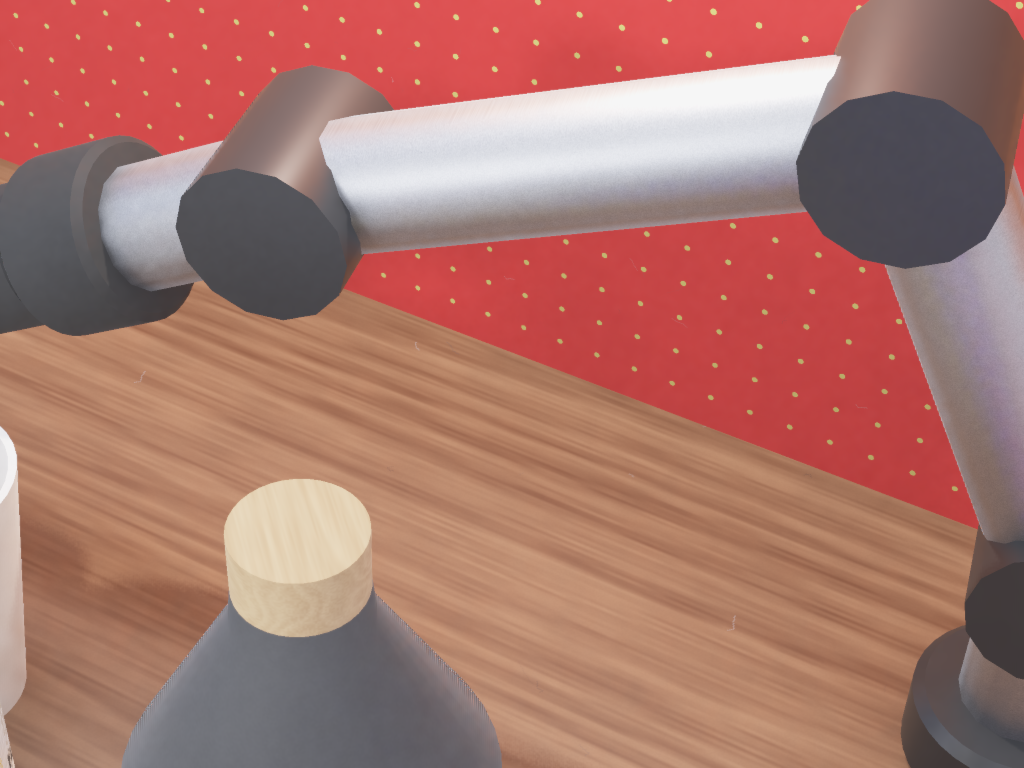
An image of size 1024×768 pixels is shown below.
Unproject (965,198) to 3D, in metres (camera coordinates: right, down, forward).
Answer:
(0.131, -0.054, 0.563)

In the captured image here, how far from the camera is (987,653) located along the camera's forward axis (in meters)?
0.676

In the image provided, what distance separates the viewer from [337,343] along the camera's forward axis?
92.5cm

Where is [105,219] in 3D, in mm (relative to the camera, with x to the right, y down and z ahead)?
(-143, -58, 686)

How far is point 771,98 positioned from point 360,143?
138mm

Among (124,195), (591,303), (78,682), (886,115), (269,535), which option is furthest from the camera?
(591,303)

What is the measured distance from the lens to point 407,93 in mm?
861

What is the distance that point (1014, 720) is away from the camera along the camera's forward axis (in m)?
0.707

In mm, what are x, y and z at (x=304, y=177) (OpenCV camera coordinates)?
(-67, -67, 633)

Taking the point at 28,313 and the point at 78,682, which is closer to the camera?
the point at 28,313

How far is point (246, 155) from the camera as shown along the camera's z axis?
635mm

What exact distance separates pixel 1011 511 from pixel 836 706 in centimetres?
15.3

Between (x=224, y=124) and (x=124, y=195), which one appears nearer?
(x=124, y=195)

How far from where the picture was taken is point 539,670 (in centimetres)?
77.8

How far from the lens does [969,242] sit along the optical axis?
0.572 m

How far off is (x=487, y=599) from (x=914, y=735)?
7.16 inches

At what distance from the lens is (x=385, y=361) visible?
91.7cm

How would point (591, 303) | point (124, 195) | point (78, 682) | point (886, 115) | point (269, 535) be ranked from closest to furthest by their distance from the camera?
point (269, 535), point (886, 115), point (124, 195), point (78, 682), point (591, 303)

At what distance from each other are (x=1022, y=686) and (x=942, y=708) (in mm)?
38

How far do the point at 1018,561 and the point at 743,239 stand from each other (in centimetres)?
21.9

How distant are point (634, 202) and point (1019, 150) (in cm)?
19.4

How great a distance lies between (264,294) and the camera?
2.168ft
